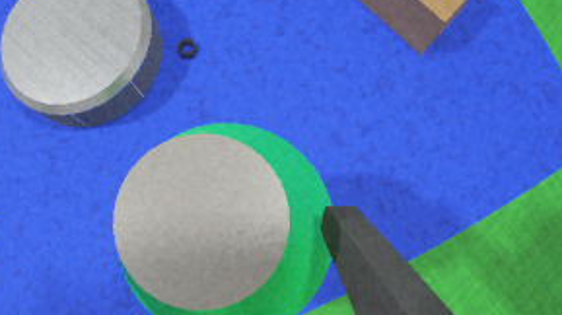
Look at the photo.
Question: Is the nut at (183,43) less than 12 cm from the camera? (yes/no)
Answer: No

